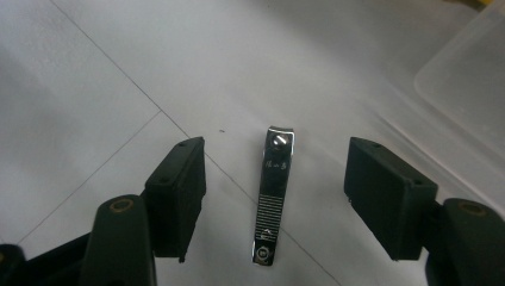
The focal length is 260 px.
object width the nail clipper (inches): 0.4
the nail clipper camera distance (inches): 4.2
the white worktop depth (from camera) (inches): 5.2
